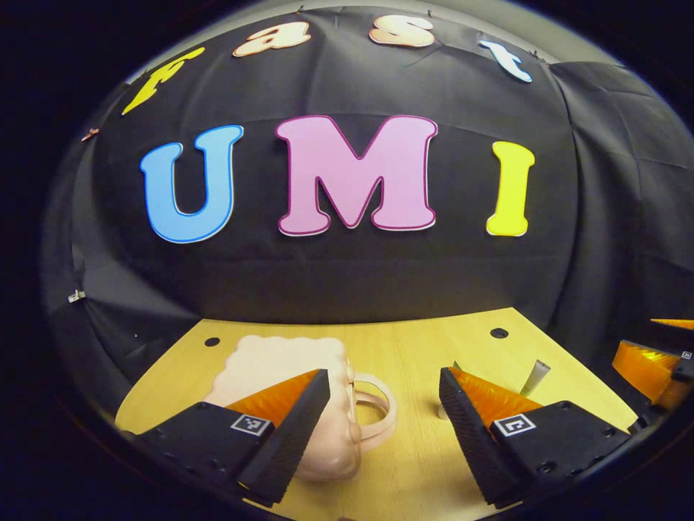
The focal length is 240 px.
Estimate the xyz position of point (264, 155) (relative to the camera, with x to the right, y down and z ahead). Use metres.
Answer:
(-0.196, -0.264, 0.453)

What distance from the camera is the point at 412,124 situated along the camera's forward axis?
42.2cm

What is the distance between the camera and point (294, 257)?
1.823 ft

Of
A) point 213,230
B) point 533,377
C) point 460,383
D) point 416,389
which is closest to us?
point 460,383

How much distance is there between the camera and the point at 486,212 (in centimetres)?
48.6

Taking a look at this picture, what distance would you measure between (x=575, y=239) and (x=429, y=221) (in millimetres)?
571

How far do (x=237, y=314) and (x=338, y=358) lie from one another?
46.7 centimetres

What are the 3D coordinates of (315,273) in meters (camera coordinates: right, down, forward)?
(-0.080, 0.036, 0.578)

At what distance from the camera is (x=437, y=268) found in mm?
558

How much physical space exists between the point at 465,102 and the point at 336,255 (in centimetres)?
54.9

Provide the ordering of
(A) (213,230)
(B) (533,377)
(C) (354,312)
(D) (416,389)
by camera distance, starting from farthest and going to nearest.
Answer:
(C) (354,312) > (A) (213,230) > (D) (416,389) > (B) (533,377)

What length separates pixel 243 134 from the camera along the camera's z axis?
43.4 cm

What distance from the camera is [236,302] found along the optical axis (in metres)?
0.65

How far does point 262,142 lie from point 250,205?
166 millimetres

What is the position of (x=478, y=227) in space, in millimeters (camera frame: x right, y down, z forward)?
(324, -96, 502)

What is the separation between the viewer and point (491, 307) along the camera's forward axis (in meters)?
0.61

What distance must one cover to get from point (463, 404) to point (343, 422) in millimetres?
204

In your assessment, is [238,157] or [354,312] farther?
[354,312]

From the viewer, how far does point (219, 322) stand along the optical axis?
71.5 cm

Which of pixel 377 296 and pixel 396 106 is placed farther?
pixel 377 296

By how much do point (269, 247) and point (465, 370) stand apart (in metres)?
0.57

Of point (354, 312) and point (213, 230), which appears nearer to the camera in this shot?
point (213, 230)

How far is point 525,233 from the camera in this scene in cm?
50.2
